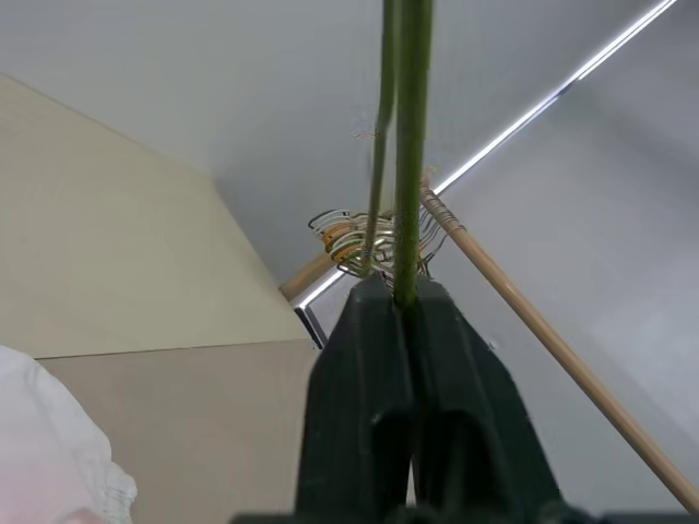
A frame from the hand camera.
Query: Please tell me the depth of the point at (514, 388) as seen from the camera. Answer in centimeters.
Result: 6.6 centimeters
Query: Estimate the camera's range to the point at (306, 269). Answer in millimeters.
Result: 805 millimeters
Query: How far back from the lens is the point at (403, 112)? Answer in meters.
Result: 0.065 meters
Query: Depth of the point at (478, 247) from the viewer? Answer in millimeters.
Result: 754 millimeters
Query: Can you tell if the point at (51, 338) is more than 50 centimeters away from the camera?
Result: nope
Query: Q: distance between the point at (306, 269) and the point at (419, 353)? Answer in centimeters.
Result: 74.2 centimeters
